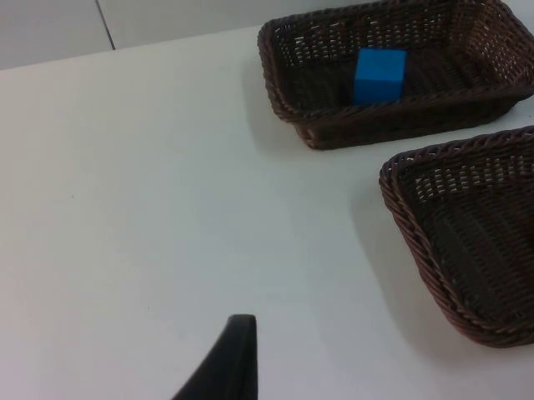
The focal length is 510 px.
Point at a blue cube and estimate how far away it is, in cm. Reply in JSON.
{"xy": [379, 78], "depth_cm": 53.4}
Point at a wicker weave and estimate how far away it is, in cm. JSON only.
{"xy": [459, 196], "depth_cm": 49.0}
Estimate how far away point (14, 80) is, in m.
0.702
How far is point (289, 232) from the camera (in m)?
0.498
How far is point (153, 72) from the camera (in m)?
0.689
